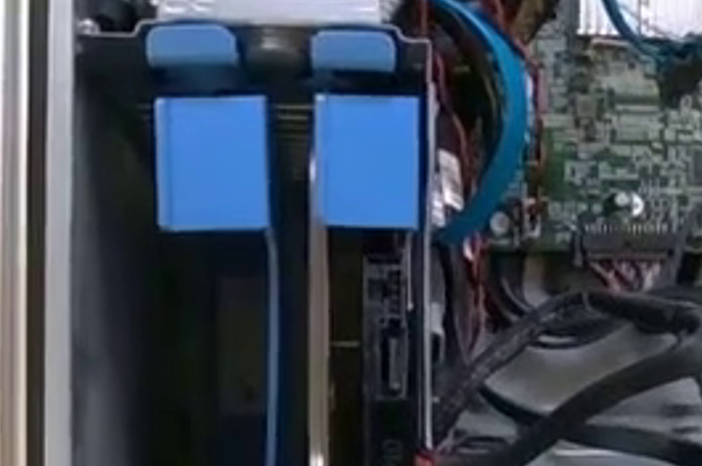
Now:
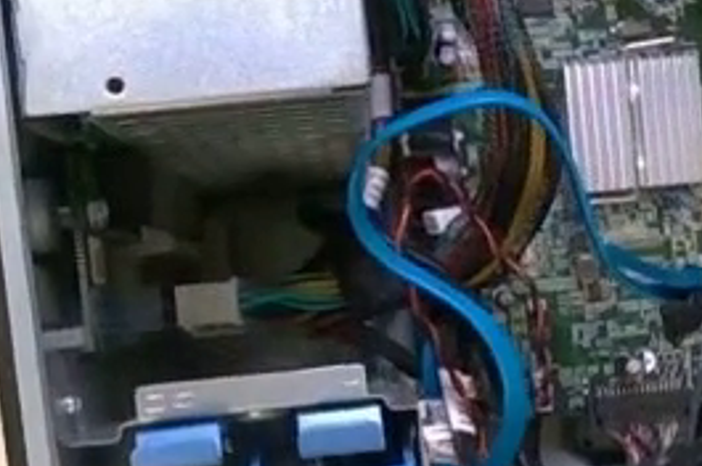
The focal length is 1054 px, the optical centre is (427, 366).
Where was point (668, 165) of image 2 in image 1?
[670, 18]
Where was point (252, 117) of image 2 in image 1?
out of view
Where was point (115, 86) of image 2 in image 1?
out of view
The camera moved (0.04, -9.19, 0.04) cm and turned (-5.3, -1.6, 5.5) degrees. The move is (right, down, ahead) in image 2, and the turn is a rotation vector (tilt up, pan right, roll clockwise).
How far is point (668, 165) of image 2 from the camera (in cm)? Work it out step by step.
Same point in image 1: (670, 18)
Lens distortion: small
Corrected for the turn = (670, 18) rotated by (5.3, 1.6, -5.5) degrees = (670, -121)
Shift in y = -121 - 165 = -286 px
Pixels from centre = -121 - 366 = -487 px
Depth = (focal length × move down - pixels from centre × move ahead) / shift = (1054 × (-9.19) - (-487) × 0.04) / (-286) = (-9686.26 - (-19.48)) / (-286) = -9666.78 / (-286) = 33.8 cm
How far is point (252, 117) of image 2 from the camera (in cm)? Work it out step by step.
Same point in image 1: out of view, so can't triangulate
Estimated depth ≈ 20.7 cm
